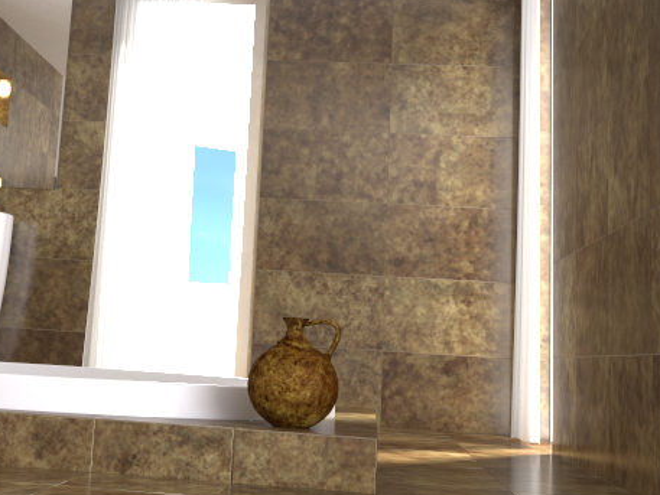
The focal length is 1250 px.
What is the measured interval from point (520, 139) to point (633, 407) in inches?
97.8

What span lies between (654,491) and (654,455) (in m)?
0.08

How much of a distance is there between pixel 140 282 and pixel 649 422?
3.44 metres

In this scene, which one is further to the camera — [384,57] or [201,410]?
[384,57]

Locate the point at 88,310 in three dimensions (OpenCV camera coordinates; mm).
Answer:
(-1201, 313, 6221)

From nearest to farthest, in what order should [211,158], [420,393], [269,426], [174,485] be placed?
1. [174,485]
2. [269,426]
3. [420,393]
4. [211,158]

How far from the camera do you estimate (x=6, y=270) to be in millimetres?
6110

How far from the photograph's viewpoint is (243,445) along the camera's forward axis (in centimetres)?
301

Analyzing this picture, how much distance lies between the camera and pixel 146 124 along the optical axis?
248 inches

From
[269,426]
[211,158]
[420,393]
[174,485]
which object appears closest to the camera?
[174,485]

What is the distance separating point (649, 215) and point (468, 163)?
3.02 metres

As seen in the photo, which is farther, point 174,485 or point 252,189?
point 252,189

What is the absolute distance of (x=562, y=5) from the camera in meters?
4.85

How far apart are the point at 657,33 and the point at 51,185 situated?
3.87 meters

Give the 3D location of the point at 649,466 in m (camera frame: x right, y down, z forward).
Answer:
(0.78, 0.53, 3.27)

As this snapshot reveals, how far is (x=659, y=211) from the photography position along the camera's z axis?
317 centimetres

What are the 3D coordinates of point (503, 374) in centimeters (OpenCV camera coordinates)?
(81, 59, 619)

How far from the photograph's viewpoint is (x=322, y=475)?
9.84 feet

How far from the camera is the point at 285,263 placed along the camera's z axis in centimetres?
626

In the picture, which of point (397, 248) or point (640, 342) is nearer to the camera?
point (640, 342)

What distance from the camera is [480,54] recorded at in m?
6.33

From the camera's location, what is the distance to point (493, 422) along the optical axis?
6.17 m

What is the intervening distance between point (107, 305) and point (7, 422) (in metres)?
3.23
